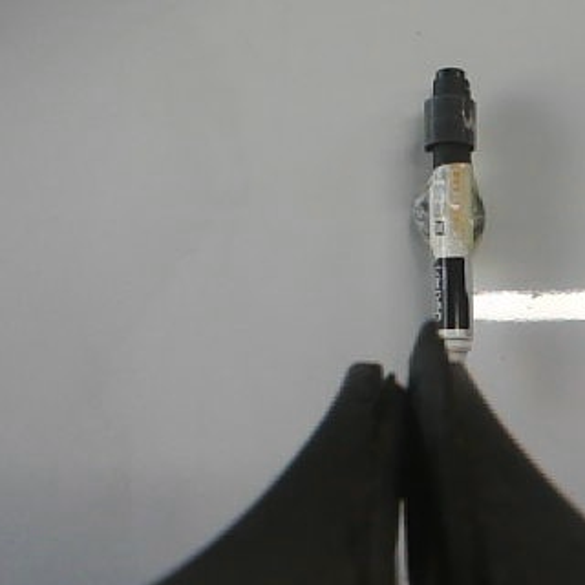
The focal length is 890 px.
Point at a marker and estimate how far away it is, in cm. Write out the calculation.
Location: (448, 209)
Endpoints: (418, 217), (483, 212)
Apparent span = √((483 − 418)² + (217 − 212)²) = 65 px
Actual span ≈ 2.8 cm
Depth = focal length × actual span / apparent span = 890 × 2.8 / 65 = 38.3 cm
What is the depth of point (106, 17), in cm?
39.4
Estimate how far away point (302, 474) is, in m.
0.09
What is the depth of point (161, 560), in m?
0.36
